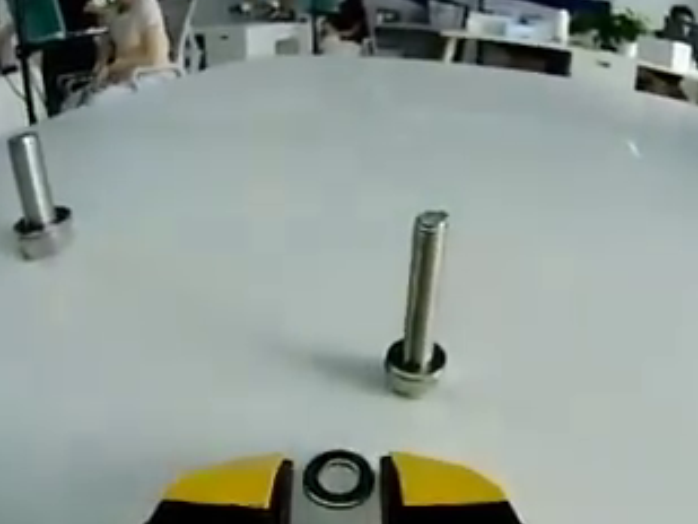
### depth from camera for the small metal washer at x=337, y=479
Give it in centimetres.
12.4

### Let me check the distance from pixel x=161, y=450 to the small metal washer at x=337, y=479. Give it in centimetres.
5.3

### Depth comparison between pixel x=414, y=84 and the threaded stud at x=419, y=303: which is farther?
pixel x=414, y=84

### Am I right that pixel x=161, y=450 is closer to the camera than the white table at x=647, y=389, or not? (yes/no)
yes

### Say how far pixel x=251, y=346 is from the threaded stud at x=419, y=303. Give it in centimetres.
6.9

